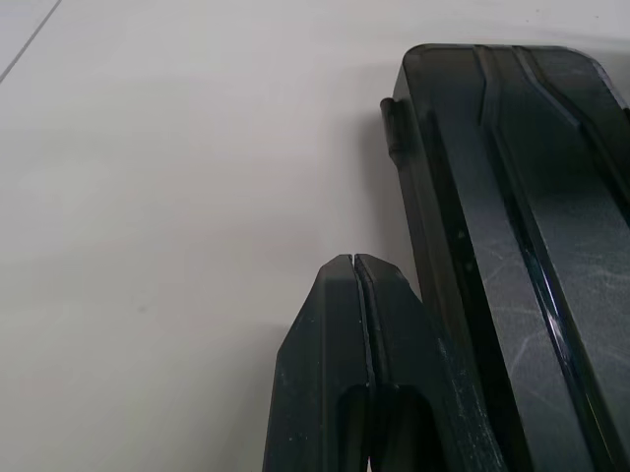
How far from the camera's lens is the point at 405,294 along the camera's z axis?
0.070 meters

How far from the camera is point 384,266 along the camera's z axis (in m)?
0.078

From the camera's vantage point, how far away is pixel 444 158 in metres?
0.126

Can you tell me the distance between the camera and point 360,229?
13.6cm

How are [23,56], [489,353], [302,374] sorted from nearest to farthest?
[302,374]
[489,353]
[23,56]

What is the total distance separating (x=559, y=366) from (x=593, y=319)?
0.017m

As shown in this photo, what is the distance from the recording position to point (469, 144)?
0.425ft

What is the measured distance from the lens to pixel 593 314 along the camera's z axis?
0.311 ft

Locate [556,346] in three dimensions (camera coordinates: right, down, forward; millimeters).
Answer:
(56, 26, 90)

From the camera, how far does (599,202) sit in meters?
0.117

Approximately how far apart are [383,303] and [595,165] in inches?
4.16

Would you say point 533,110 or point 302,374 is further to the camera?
point 533,110

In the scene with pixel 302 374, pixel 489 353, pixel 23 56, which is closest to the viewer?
pixel 302 374

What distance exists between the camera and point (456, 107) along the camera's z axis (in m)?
0.140

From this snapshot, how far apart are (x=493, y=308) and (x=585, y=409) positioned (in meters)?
0.027

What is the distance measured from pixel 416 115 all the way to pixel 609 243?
72 mm

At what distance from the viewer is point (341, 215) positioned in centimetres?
13.9

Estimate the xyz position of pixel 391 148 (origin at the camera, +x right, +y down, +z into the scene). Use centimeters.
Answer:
(2.9, -3.3, 14.7)

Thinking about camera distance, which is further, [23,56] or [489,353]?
[23,56]

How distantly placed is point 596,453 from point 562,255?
48 millimetres

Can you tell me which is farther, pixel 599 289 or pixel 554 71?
pixel 554 71

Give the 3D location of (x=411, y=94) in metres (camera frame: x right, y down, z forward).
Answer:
(0.036, -0.053, 0.144)

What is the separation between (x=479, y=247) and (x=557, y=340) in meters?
0.029
